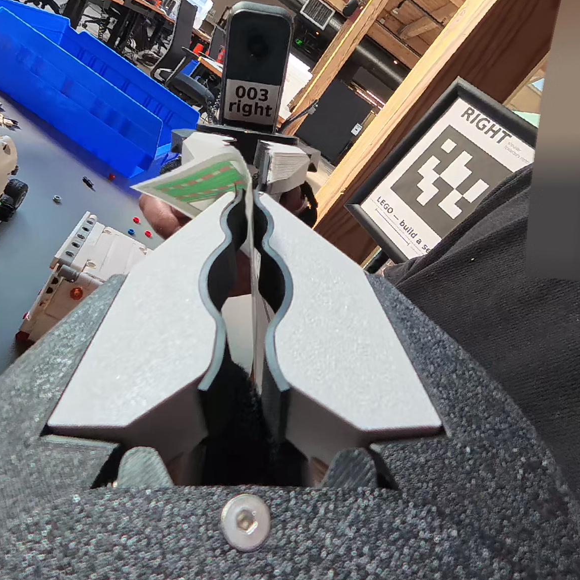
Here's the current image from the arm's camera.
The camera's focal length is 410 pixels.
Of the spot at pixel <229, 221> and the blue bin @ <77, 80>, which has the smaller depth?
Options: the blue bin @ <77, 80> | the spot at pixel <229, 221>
the spot at pixel <229, 221>

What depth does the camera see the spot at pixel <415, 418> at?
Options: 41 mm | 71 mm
71 mm

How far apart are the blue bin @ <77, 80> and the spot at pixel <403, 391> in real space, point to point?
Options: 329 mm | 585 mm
585 mm

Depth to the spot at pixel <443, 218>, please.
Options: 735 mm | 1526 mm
735 mm

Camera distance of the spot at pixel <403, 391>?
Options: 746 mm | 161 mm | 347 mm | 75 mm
75 mm

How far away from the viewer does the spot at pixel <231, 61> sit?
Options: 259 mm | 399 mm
259 mm

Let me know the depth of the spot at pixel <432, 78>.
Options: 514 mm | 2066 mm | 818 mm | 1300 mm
818 mm

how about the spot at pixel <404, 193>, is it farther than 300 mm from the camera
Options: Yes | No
Yes

